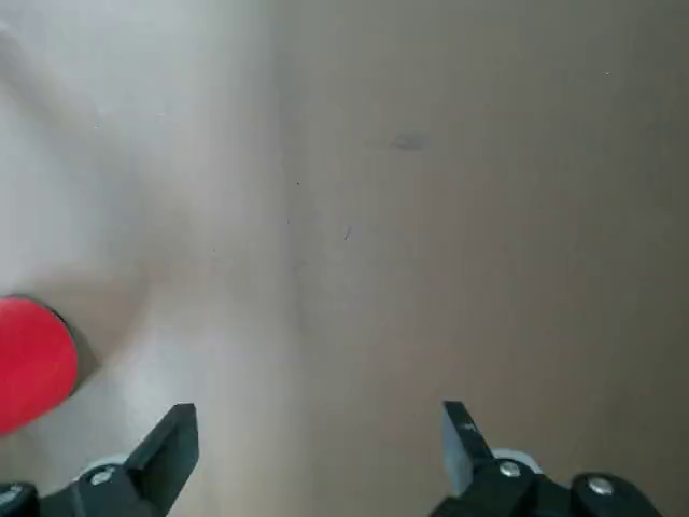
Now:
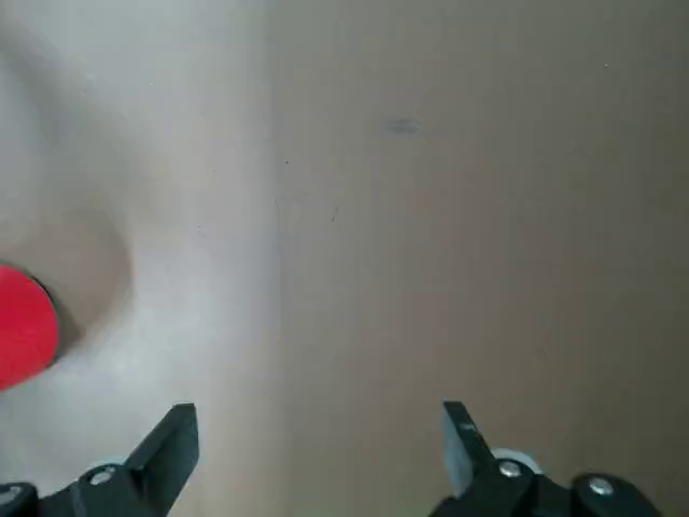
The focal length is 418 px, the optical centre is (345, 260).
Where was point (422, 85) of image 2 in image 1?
[428, 102]
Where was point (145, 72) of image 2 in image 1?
[156, 103]
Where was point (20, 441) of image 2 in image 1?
[41, 474]
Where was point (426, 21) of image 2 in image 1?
[429, 39]
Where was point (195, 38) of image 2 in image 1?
[204, 67]
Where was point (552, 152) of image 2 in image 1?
[560, 161]
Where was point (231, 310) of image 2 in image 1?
[249, 332]
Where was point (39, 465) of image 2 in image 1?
hidden
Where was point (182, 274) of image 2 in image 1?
[198, 298]
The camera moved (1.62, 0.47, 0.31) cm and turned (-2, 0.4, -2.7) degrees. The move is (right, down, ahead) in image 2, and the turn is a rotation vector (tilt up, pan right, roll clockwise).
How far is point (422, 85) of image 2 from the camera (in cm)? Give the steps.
In image 1: (428, 102)
Lens distortion: small
With the camera's turn undone = (428, 102) rotated by (2, -0.4, 2.7) degrees = (434, 89)
Disparity in x = 434 - 422 = 12 px
Pixels from centre = 434 - 345 = 89 px
Depth = (focal length · move right - pixels from centre · move ahead) / disparity = (418 · 1.62 - 89 · 0.31) / 12 = (677.16 - 27.59) / 12 = 649.57 / 12 = 54.1 cm
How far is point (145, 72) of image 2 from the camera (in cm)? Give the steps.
In image 1: (156, 103)
Lens distortion: small
With the camera's turn undone = (156, 103) rotated by (2, -0.4, 2.7) degrees = (158, 77)
Disparity in x = 158 - 145 = 13 px
Pixels from centre = 158 - 345 = -187 px
Depth = (focal length · move right - pixels from centre · move ahead) / disparity = (418 · 1.62 - (-187) · 0.31) / 13 = (677.16 - (-57.97)) / 13 = 735.13 / 13 = 56.5 cm
